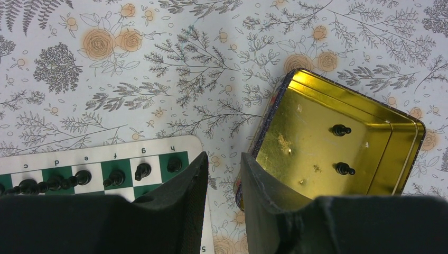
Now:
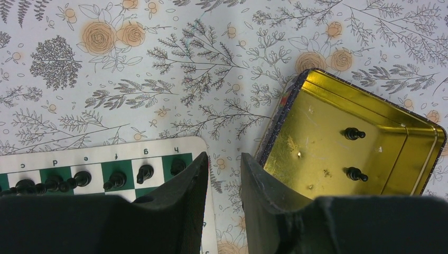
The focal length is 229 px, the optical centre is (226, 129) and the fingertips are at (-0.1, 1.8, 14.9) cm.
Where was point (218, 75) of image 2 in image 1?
[211, 77]
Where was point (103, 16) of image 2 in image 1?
[103, 24]
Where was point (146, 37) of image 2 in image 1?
[143, 42]
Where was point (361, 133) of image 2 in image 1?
[347, 129]
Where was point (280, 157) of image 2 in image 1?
[272, 154]
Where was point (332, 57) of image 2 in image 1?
[318, 59]
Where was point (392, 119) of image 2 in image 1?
[377, 116]
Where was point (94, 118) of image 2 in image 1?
[94, 119]
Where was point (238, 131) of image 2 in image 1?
[231, 130]
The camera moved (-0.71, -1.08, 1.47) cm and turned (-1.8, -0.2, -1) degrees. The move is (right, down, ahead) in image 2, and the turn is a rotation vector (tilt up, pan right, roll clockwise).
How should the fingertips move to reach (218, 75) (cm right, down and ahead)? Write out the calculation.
Match in image 1: (211, 77)
Lens distortion: small
Corrected for the turn = (211, 77) rotated by (1.8, 0.2, 1) degrees = (213, 69)
Disparity in y = 69 - 75 = -6 px, too small to triangulate
Depth by eye ≈ 28.1 cm
Right of the camera = (x - centre x) × depth / focal length = (218 - 226) × 28.1 / 229 = -1.0 cm
Down from the camera = (y - centre y) × depth / focal length = (75 - 129) × 28.1 / 229 = -6.6 cm
Offset = (right, down, depth) - fingertips = (-1.0, -6.6, 28.1) - (-0.1, 1.8, 14.9) = (-0.9, -8.4, 13.2) cm
If I closed now, would that point be between the fingertips? no
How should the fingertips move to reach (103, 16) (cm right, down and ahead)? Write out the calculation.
Match in image 1: (103, 24)
Lens distortion: small
Corrected for the turn = (103, 24) rotated by (1.8, 0.2, 1) degrees = (104, 13)
Disparity in y = 13 - 16 = -3 px, too small to triangulate
Depth by eye ≈ 27.2 cm
Right of the camera ≈ -14.7 cm
Down from the camera ≈ -13.6 cm
Offset = (right, down, depth) - fingertips = (-14.7, -13.6, 27.2) - (-0.1, 1.8, 14.9) = (-14.6, -15.4, 12.3) cm
If I closed now, would that point be between the fingertips? no
